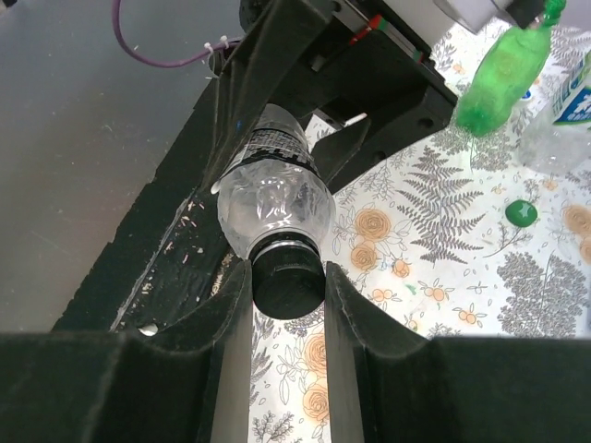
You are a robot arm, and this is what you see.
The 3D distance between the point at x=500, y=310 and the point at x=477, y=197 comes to 0.132 m.
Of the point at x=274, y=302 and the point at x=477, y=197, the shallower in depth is the point at x=274, y=302.
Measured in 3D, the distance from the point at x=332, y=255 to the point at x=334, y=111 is 0.173 m.
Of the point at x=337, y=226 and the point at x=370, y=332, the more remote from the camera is the point at x=337, y=226.
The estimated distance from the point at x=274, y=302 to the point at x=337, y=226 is 0.263 m.
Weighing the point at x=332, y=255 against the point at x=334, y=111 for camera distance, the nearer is the point at x=334, y=111.
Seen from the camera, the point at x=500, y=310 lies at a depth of 0.353 m.
